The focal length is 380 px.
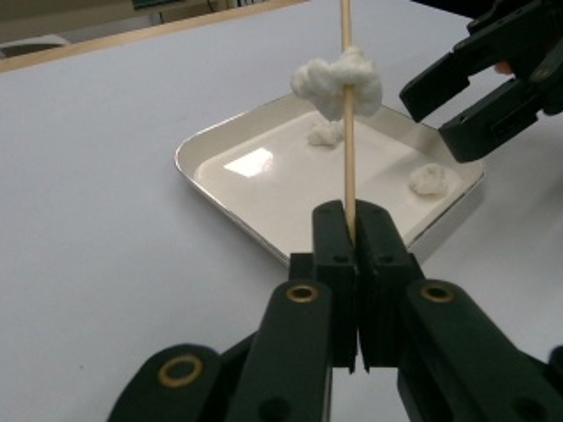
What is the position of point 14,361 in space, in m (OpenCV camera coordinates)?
(-0.107, 0.061, 0.161)

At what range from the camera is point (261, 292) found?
18.2 cm

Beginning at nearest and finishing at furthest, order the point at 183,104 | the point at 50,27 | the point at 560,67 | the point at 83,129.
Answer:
the point at 560,67, the point at 83,129, the point at 183,104, the point at 50,27

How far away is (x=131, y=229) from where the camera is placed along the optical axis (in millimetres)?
214

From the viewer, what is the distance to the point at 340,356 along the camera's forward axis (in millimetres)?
73

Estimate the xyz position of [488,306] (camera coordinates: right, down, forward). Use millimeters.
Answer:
(98, 45, 173)

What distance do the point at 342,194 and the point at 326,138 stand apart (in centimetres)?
5.0

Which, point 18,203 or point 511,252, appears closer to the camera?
point 511,252

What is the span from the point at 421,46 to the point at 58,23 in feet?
3.989

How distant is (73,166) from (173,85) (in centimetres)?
12.5

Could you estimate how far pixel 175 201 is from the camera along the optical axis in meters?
0.231

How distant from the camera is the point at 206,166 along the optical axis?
0.252 metres

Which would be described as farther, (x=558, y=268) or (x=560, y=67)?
(x=558, y=268)

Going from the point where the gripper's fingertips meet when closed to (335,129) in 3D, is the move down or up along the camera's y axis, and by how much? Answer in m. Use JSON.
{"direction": "up", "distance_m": 0.065}

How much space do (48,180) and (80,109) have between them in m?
0.090

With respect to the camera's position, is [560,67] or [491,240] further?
[491,240]

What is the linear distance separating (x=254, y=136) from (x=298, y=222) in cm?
9.0

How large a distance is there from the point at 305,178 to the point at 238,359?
18.5cm

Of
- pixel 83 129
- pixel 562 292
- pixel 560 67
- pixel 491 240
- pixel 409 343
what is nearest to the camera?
pixel 409 343

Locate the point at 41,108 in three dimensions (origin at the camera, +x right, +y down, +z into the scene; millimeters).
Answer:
(-189, -81, 313)

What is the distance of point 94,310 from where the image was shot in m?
0.177

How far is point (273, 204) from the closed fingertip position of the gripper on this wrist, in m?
0.115

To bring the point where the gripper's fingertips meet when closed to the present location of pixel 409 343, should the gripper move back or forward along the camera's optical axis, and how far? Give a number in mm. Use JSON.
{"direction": "back", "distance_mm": 46}

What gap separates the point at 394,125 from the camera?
27.0cm

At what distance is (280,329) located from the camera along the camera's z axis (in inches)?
2.33

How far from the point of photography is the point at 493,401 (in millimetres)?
43

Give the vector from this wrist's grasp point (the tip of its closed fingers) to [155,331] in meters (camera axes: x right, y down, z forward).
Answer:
(-0.072, 0.045, 0.056)
